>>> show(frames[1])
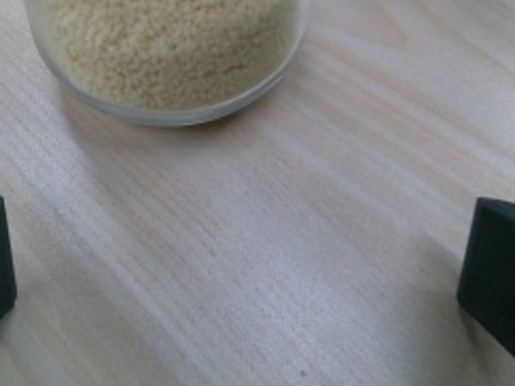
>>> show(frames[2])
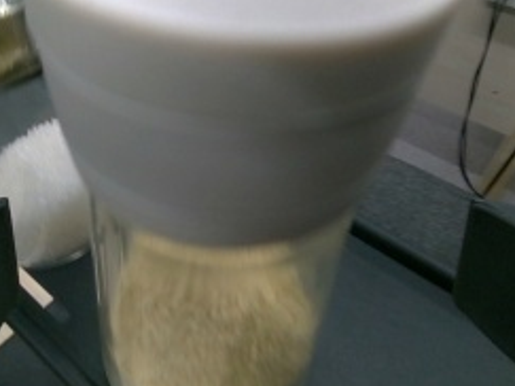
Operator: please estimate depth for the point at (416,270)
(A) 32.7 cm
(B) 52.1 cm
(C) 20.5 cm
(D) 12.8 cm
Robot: (C) 20.5 cm
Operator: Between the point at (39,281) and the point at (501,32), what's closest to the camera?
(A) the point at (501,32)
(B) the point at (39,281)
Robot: (B) the point at (39,281)
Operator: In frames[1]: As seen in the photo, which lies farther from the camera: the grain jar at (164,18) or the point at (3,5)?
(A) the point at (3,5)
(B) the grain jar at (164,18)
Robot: (A) the point at (3,5)
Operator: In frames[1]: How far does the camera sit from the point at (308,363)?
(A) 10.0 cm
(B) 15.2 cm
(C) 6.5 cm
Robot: (A) 10.0 cm
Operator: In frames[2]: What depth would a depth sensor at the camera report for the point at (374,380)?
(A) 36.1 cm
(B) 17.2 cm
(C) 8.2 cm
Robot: (B) 17.2 cm
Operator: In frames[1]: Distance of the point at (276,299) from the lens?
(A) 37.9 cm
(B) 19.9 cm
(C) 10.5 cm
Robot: (C) 10.5 cm
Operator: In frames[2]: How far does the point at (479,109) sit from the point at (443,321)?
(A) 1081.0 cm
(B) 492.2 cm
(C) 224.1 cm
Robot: (C) 224.1 cm
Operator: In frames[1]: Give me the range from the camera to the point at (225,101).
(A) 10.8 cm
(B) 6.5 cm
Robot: (A) 10.8 cm
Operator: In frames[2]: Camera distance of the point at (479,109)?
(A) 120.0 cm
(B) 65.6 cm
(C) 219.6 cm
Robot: (C) 219.6 cm
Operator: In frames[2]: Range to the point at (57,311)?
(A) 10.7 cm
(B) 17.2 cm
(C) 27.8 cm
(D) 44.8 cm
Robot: (B) 17.2 cm
